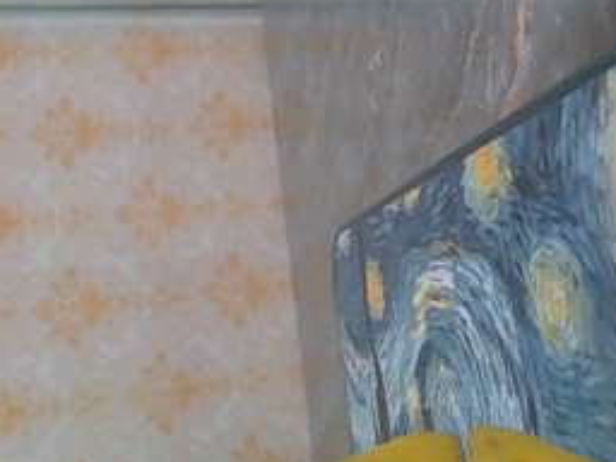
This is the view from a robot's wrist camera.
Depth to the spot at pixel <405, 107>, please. 0.412 metres
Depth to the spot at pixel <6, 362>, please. 0.750 metres
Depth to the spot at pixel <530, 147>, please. 0.117 metres
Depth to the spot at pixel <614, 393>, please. 0.101 metres
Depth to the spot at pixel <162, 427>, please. 0.755 metres
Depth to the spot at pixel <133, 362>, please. 0.763 metres
